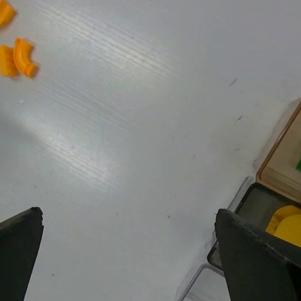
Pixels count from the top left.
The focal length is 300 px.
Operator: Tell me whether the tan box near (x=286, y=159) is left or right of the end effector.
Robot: Right, no doubt.
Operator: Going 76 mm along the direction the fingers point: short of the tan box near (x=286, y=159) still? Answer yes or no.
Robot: Yes.
